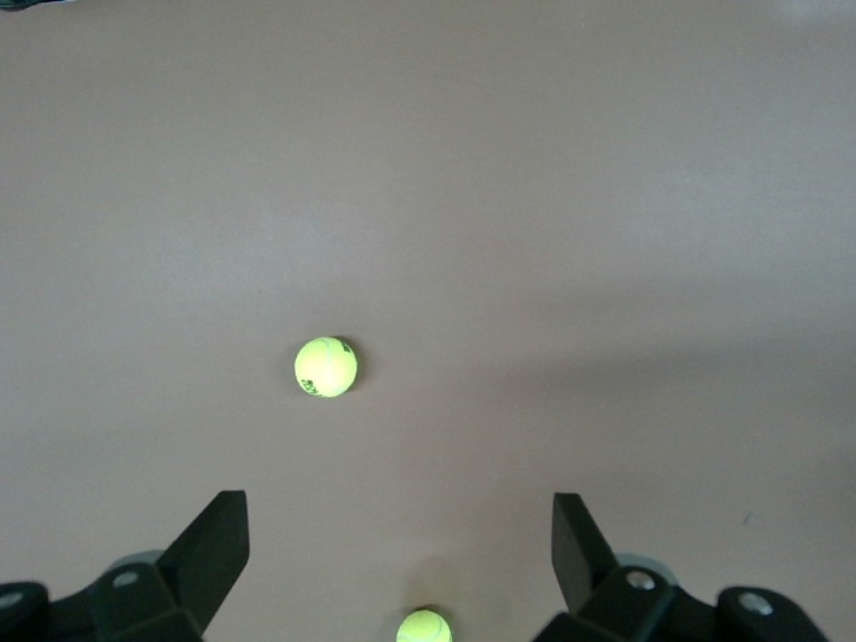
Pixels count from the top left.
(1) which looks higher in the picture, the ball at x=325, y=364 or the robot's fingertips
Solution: The ball at x=325, y=364.
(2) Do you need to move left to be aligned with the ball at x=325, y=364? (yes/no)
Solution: Yes.
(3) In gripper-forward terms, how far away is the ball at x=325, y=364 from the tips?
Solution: 41.0 cm.
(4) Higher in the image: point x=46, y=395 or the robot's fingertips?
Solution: Point x=46, y=395.
